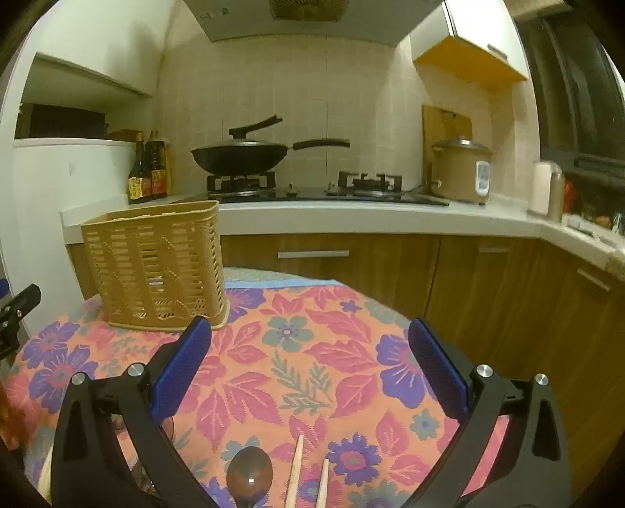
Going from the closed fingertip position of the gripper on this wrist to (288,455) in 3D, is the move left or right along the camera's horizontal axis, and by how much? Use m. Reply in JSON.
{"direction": "left", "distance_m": 0.018}

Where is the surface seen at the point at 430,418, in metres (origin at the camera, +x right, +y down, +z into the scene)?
(0.102, 0.142, 0.152)

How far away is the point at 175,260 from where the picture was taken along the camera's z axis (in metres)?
0.228

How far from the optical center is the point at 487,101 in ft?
2.930

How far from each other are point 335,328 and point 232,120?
3.179ft

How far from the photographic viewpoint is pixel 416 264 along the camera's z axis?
523 mm

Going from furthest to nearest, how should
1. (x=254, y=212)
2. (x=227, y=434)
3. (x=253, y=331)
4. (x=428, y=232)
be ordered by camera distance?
1. (x=428, y=232)
2. (x=254, y=212)
3. (x=253, y=331)
4. (x=227, y=434)

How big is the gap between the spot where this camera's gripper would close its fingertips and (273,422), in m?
0.110

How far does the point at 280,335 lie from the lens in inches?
10.52

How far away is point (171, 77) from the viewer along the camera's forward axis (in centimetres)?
75.9

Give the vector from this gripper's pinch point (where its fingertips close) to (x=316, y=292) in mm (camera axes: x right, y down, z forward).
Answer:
(7, 21, 233)

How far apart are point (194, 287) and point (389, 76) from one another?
1172mm

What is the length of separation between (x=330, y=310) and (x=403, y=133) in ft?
3.225

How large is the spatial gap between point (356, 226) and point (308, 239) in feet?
0.322

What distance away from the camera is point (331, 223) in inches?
18.01

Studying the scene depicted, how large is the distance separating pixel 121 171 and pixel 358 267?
90.3 cm

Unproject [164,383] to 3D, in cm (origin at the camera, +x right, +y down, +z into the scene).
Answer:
(-5.0, 4.4, 6.1)

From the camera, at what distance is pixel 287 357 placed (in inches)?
9.21

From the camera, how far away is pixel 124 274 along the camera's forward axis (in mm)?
218

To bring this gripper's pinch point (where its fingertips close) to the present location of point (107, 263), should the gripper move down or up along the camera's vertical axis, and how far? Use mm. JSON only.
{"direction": "up", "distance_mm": 25}

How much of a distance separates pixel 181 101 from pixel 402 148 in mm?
1052

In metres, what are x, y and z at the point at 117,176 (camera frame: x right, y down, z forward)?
(-0.721, -0.290, 0.638)

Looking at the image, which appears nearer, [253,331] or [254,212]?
[253,331]

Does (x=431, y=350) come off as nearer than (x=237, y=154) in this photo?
Yes

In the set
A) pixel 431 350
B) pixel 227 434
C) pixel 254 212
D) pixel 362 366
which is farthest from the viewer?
pixel 254 212

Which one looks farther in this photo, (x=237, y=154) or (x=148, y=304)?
(x=237, y=154)

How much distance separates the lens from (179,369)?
73mm
